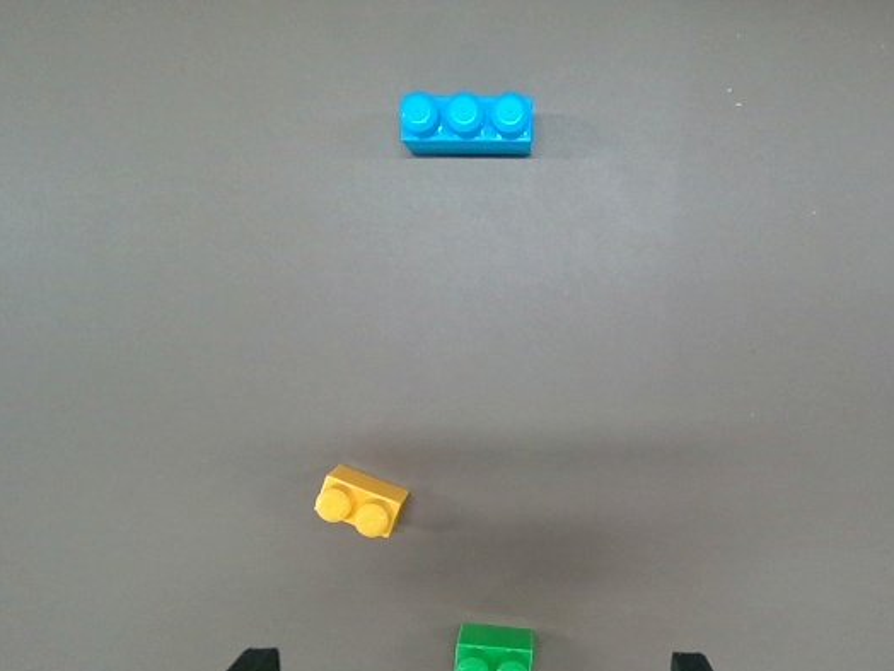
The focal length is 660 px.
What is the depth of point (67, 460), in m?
0.546
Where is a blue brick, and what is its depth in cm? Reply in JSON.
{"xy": [464, 122], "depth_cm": 45.9}
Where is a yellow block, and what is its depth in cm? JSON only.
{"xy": [364, 499], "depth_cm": 51.1}
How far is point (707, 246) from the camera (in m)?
0.519
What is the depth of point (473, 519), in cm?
55.6
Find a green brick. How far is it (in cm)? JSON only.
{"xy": [493, 656], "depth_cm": 53.4}
